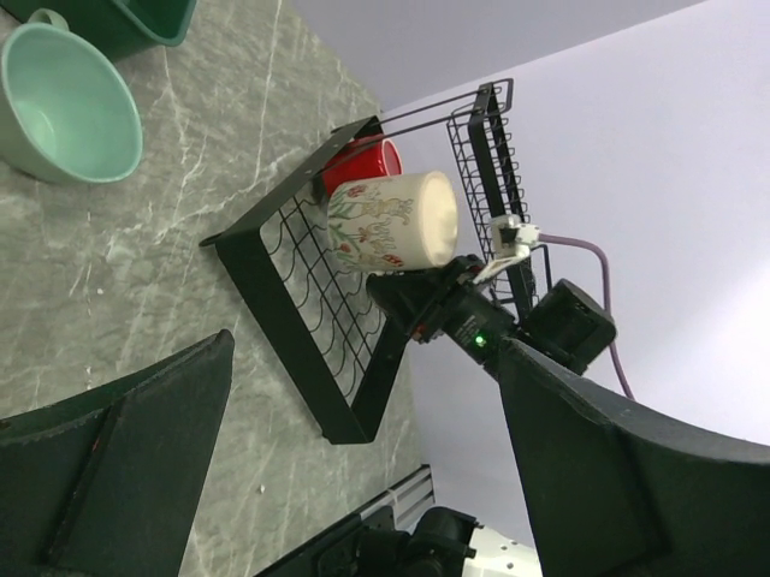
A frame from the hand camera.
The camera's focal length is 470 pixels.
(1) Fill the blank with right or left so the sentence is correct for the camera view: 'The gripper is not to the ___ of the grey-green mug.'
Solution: left
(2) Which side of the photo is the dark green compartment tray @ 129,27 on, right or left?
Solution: left
